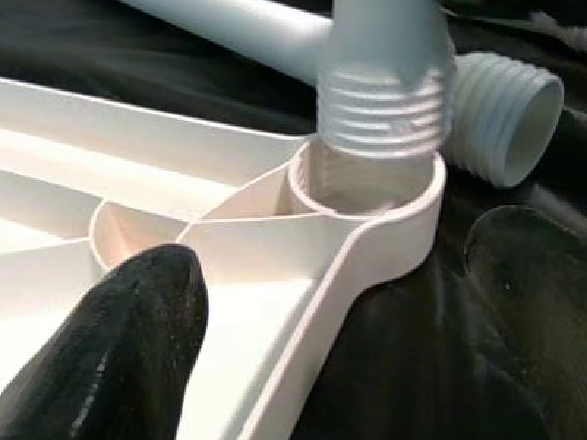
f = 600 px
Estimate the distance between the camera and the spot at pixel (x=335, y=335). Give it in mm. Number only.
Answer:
206
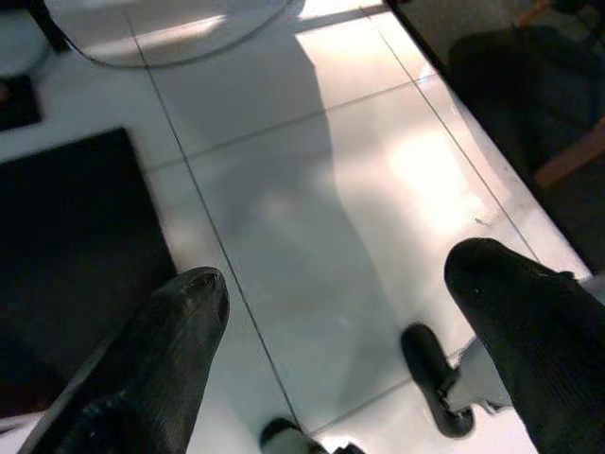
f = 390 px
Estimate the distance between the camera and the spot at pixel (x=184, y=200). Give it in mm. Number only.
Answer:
740
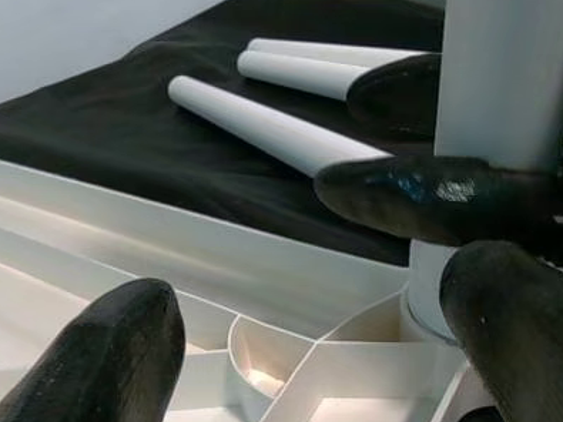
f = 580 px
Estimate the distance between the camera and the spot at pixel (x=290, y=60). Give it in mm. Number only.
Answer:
519
